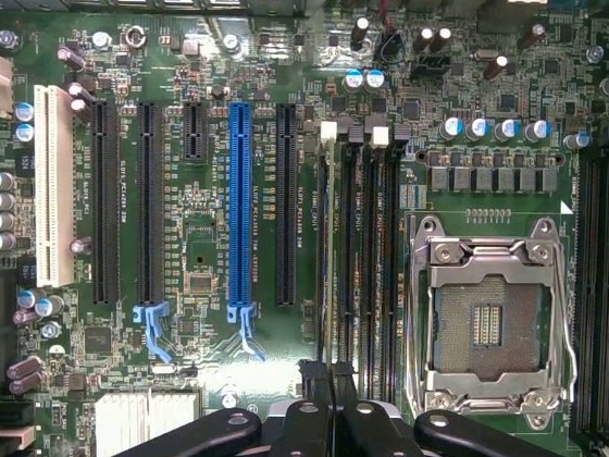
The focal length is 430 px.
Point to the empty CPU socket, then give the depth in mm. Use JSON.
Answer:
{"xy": [491, 318], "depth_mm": 200}

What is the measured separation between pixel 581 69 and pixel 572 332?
0.415 feet

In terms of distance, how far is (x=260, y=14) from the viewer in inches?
7.85

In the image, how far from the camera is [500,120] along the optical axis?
0.664ft

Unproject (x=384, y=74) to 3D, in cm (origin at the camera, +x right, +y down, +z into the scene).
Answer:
(3.7, -7.2, 20.1)

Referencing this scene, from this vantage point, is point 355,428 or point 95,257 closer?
point 355,428

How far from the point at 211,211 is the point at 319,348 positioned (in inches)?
3.19

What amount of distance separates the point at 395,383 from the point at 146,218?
140 mm

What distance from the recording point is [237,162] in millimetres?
193

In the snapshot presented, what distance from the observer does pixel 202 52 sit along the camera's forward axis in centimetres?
19.9

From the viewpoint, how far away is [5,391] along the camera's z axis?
0.196m

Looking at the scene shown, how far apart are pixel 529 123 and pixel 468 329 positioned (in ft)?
0.335

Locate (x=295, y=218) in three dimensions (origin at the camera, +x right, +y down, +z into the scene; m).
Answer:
(-0.004, -0.005, 0.200)

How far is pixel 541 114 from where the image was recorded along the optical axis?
20.3 centimetres

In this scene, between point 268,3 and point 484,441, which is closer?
point 484,441

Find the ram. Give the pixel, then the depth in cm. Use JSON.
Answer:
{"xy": [330, 260], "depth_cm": 19.4}

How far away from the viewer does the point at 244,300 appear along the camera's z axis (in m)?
0.192

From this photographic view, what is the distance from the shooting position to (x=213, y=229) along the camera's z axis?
200 millimetres
